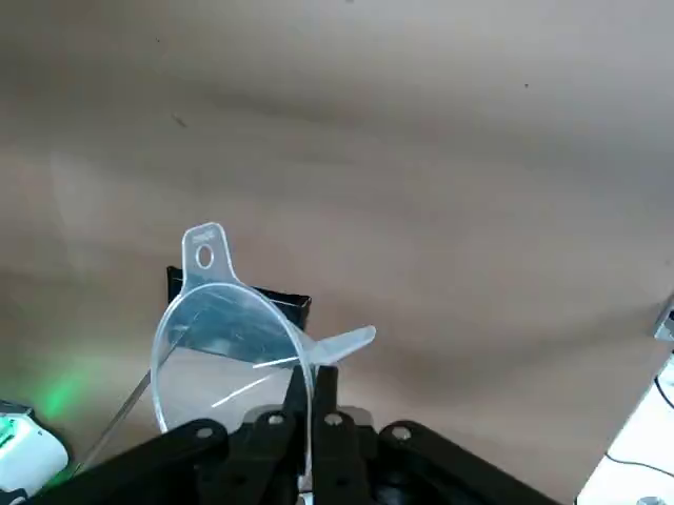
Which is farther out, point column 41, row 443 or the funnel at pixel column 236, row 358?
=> point column 41, row 443
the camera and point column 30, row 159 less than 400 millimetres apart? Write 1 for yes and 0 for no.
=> 0
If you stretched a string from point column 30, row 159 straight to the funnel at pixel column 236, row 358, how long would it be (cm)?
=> 51.5 centimetres
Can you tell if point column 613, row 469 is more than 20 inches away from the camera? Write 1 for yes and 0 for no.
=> 1
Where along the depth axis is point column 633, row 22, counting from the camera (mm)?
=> 396 millimetres
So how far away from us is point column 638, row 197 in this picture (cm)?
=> 46.6 centimetres
